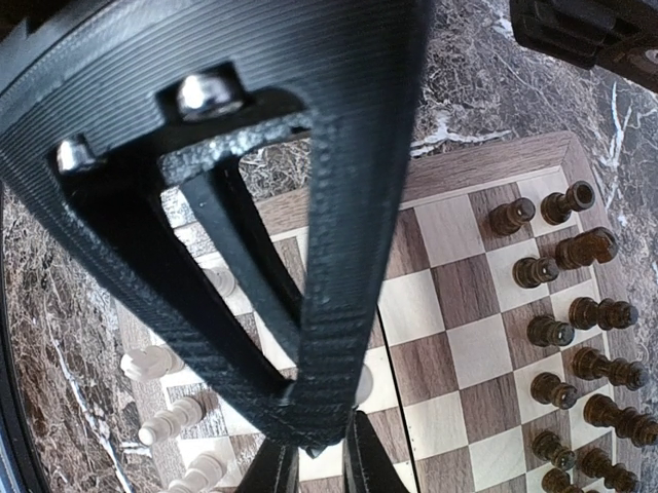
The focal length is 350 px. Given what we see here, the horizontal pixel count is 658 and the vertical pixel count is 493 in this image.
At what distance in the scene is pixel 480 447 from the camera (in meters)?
0.144

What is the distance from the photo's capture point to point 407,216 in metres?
0.166

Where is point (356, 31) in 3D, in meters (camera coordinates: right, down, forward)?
(0.004, -0.022, 0.031)

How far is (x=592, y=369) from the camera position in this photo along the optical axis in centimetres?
13.0

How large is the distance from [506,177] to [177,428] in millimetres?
205

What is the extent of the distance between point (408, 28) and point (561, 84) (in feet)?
0.815

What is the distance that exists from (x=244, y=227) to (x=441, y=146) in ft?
0.514

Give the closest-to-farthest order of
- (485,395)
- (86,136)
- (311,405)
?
1. (86,136)
2. (311,405)
3. (485,395)

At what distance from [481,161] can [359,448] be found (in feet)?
0.494

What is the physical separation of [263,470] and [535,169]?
0.184m

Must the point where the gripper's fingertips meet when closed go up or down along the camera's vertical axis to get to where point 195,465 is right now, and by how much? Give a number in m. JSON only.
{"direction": "down", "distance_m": 0.060}

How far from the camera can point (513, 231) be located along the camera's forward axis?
0.152m

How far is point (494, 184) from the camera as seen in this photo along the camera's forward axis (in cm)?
16.4

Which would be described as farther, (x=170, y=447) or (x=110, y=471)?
(x=110, y=471)

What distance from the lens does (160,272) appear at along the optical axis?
2.09 inches

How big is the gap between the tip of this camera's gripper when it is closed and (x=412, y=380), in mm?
75

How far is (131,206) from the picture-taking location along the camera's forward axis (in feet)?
0.172

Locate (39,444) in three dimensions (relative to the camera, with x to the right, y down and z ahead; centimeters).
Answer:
(-23.5, 16.5, 19.8)

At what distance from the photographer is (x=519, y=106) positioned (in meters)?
0.194

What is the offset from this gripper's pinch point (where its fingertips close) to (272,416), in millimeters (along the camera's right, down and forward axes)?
(-10, -17, -26)

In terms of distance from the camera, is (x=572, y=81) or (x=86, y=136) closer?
(x=86, y=136)

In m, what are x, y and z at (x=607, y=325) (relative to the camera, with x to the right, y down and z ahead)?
(0.130, 0.035, 0.120)

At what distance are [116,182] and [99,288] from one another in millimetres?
203

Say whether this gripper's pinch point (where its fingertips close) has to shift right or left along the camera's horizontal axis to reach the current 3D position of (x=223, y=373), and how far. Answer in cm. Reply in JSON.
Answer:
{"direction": "left", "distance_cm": 1.8}

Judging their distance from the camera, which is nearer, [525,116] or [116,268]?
[116,268]

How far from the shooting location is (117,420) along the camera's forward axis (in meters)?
0.194

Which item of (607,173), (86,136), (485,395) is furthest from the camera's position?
(607,173)
